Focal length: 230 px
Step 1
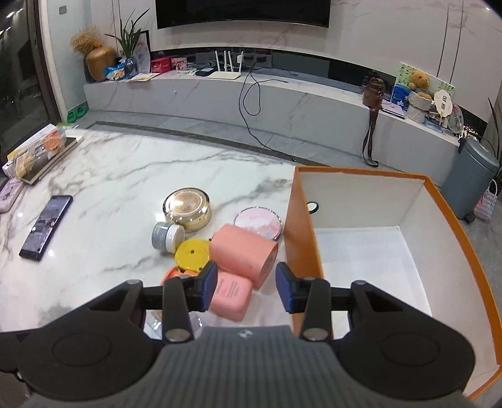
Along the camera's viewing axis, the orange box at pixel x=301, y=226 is 23 centimeters out.
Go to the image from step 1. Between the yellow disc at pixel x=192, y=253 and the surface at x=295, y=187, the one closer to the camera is the surface at x=295, y=187.
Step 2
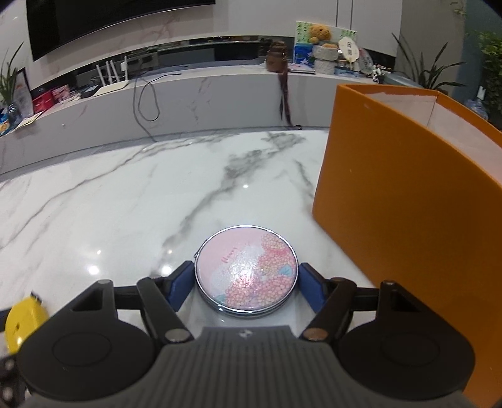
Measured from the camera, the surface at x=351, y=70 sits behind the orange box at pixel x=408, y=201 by 97 centimeters.
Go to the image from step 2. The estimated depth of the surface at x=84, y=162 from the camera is 29 centimeters.
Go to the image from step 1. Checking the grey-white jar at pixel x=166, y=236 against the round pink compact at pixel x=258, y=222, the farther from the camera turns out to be the round pink compact.
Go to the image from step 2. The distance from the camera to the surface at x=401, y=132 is 10 centimeters.
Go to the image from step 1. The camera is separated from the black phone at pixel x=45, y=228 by 33 centimeters.
